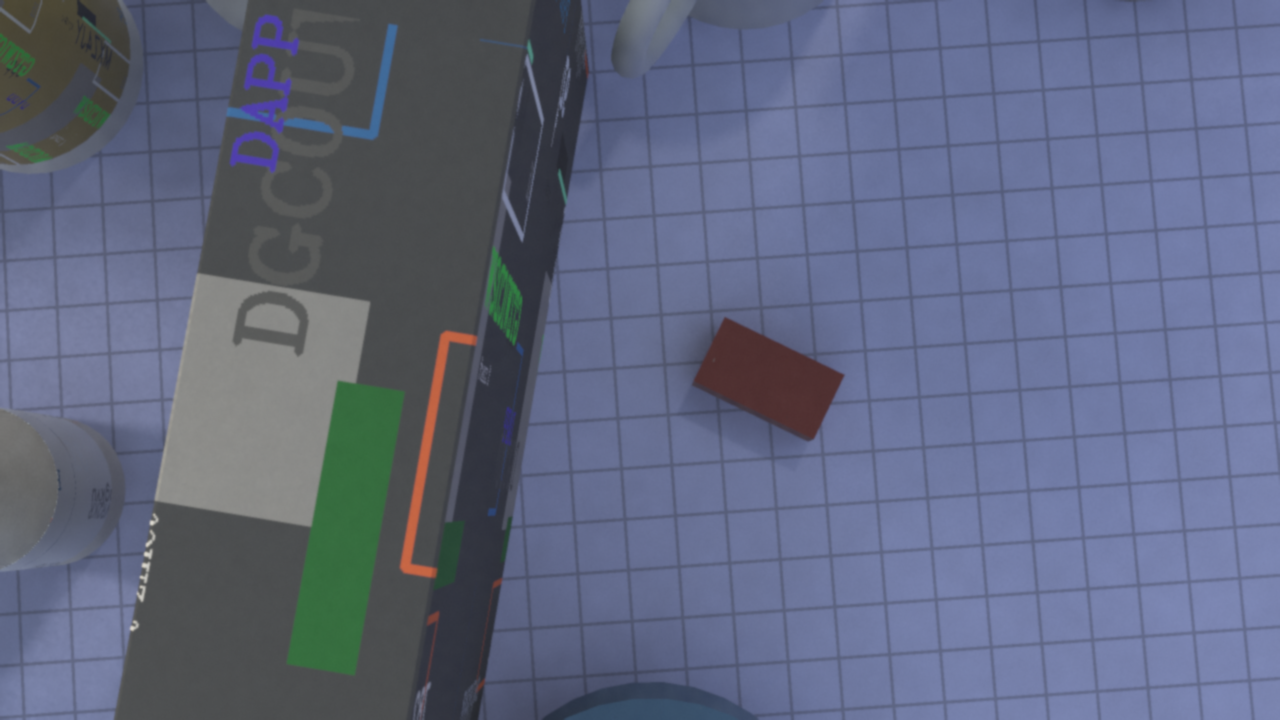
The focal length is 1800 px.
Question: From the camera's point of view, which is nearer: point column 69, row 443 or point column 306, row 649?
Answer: point column 306, row 649

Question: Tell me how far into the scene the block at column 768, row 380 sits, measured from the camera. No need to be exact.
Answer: approx. 0.54 meters

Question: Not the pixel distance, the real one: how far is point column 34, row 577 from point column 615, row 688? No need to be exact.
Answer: approx. 0.18 meters

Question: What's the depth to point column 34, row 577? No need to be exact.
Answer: approx. 0.56 meters

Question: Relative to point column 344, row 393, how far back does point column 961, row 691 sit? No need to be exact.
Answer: approx. 0.19 meters

